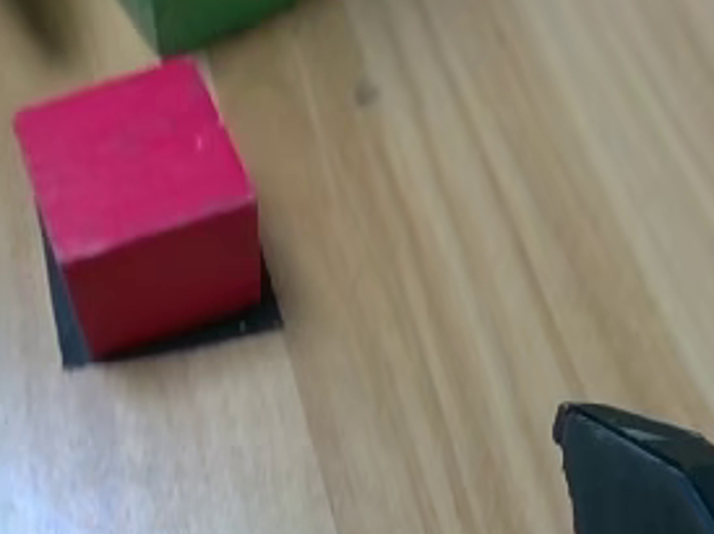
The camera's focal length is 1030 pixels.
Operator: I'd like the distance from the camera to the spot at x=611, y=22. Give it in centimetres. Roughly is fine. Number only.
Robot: 28
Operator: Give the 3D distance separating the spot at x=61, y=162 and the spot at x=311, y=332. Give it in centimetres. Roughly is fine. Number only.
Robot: 7
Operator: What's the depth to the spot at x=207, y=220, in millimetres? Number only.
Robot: 195
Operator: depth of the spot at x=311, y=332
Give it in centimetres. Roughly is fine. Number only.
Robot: 23
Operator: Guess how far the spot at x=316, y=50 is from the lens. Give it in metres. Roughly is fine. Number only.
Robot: 0.27
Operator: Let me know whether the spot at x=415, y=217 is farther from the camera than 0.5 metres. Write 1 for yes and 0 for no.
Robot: 0
